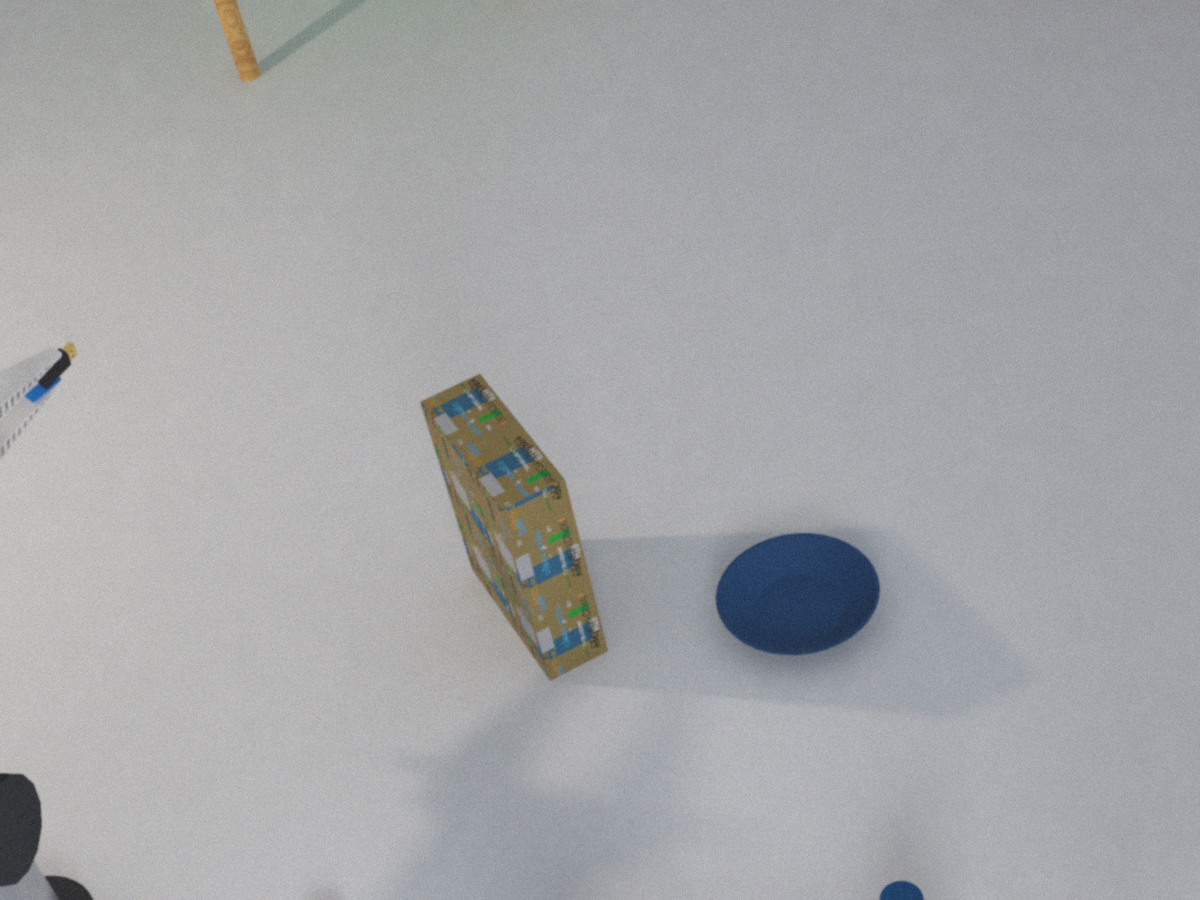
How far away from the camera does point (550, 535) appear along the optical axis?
5.107 ft

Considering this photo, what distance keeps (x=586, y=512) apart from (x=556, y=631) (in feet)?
0.668

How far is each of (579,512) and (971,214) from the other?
1.867 ft

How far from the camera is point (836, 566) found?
1.684m

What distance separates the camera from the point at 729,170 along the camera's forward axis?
216.9cm

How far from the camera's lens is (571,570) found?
1592 mm

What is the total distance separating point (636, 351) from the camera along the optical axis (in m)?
1.964

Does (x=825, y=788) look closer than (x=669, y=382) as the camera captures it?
Yes

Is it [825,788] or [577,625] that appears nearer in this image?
[825,788]

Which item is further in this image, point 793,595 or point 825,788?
point 793,595

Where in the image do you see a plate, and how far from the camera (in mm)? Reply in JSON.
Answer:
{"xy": [797, 594], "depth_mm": 1678}

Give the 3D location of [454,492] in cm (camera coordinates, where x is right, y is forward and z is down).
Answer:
(-12.8, 167.4, 3.7)

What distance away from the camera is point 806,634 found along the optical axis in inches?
64.67

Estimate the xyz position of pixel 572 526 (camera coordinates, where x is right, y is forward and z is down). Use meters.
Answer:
(-0.023, 1.563, 0.063)

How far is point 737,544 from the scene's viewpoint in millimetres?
1740

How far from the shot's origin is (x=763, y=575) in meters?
1.695

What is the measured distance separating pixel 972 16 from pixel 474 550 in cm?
103.4

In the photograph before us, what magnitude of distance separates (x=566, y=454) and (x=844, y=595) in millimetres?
341
